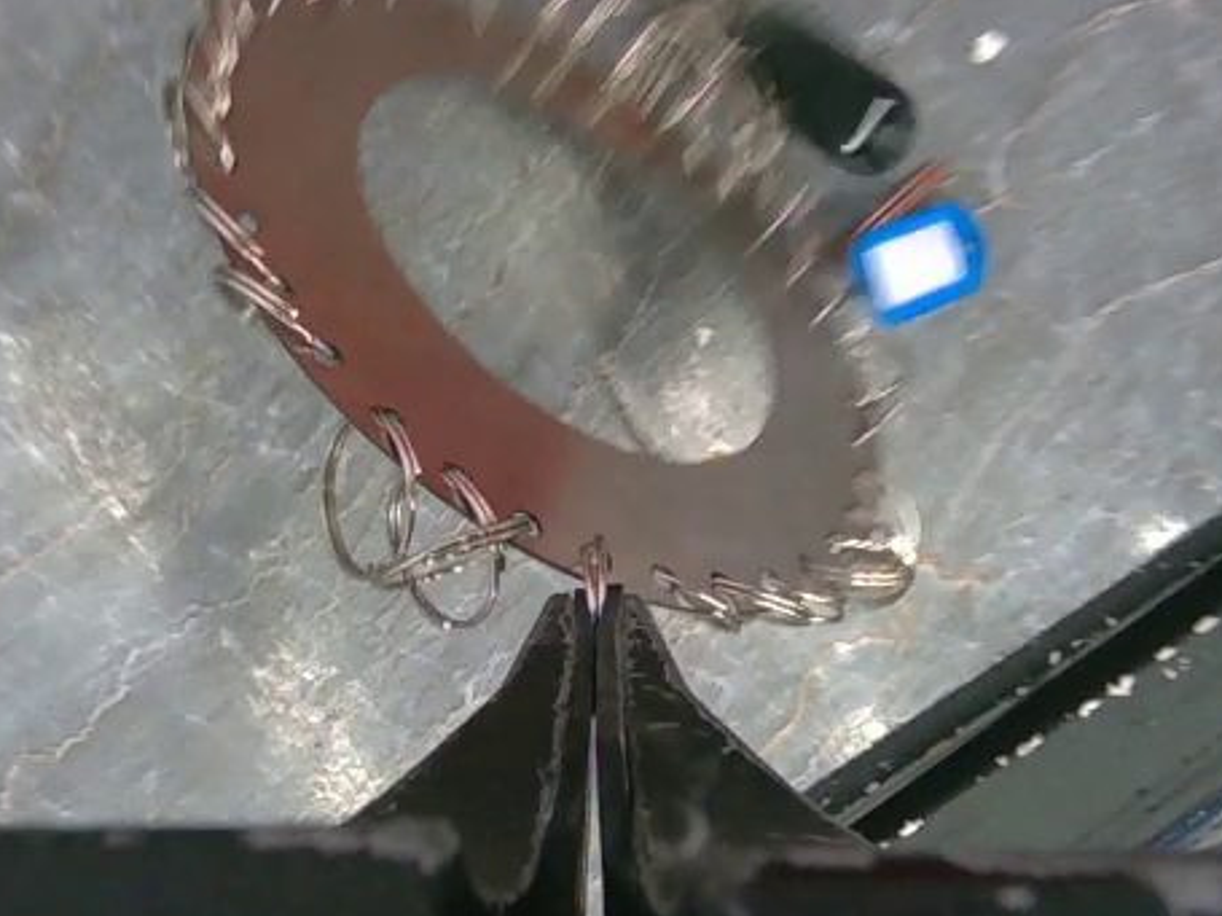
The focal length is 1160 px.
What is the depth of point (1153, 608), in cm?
33.4
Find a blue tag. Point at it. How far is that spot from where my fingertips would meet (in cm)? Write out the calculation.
Where the fingertips would meet: at (598, 616), depth ≈ 14.9 cm
Blue tag: at (919, 261), depth ≈ 28.0 cm
Ahead = object depth - fingertip depth = 28.0 - 14.9 = 13.1 cm
Right of the fingertips ≈ 7.6 cm
Down from the fingertips ≈ -6.9 cm
Distance = sqrt(ahead^2 + right^2 + down^2) = sqrt(13.1^2 + 7.6^2 + (-6.9)^2) = 16.6 cm
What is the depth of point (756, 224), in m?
0.27
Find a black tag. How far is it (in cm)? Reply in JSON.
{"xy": [831, 92], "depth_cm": 26.6}
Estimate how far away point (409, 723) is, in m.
0.28
